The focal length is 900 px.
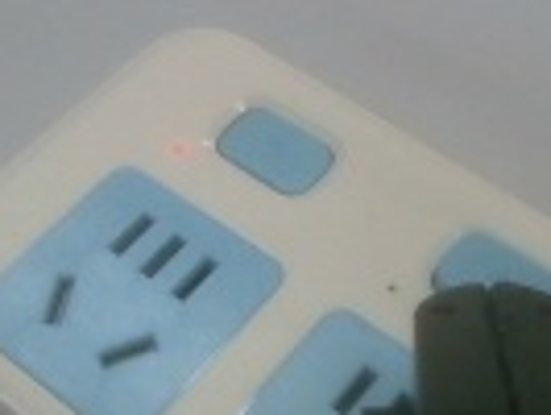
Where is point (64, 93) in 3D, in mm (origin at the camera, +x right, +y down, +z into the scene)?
(-43, -23, 198)

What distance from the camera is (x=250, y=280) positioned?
0.13m

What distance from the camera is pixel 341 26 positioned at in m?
0.20

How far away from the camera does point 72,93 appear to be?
197mm

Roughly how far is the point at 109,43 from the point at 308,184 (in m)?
0.08

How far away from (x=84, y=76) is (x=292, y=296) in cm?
8.9

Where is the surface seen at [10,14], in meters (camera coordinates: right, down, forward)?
(-0.056, -0.041, 0.212)

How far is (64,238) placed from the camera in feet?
0.46

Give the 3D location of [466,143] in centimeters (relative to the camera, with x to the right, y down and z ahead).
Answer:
(3.9, -1.3, 18.1)

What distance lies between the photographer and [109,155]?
0.490ft

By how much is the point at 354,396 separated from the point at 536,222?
0.04m

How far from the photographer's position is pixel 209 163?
0.15 metres

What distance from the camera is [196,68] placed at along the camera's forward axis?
0.519 feet

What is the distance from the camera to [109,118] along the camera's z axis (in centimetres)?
15.4

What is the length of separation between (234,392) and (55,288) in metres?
0.03

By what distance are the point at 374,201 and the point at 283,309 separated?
0.90 inches

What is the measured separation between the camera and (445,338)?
91 millimetres

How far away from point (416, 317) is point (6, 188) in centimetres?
7.3
